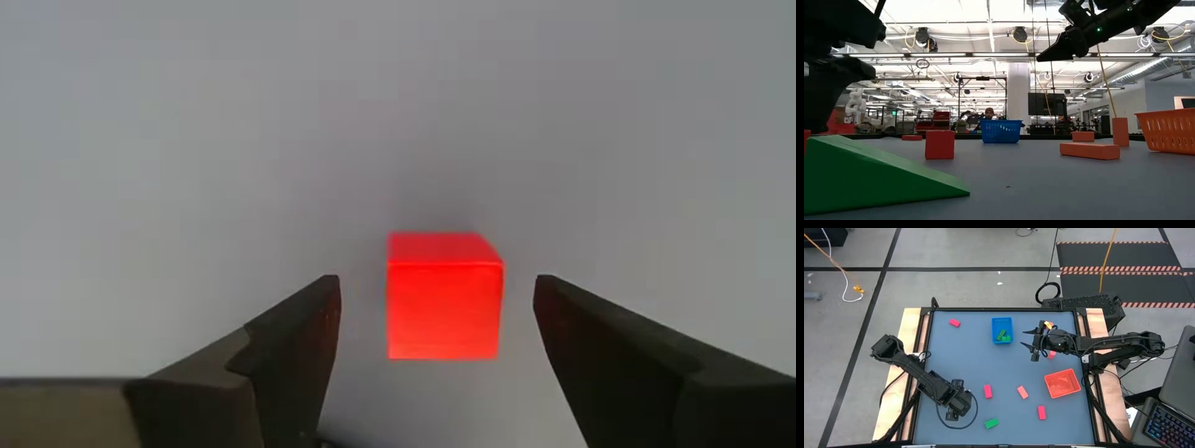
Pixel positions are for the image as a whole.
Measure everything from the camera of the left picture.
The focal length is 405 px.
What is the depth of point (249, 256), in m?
0.135
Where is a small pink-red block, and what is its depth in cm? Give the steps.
Pixel: (444, 296)
Edge pixels: (387, 295), (502, 295)
Size in pixels = 502 − 387 = 115 px
True size ≈ 3.0 cm
Distance from the camera = focal length × true size / size in pixels = 405 × 3.0 / 115 = 10.6 cm
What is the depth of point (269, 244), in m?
0.135
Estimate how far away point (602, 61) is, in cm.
12.5
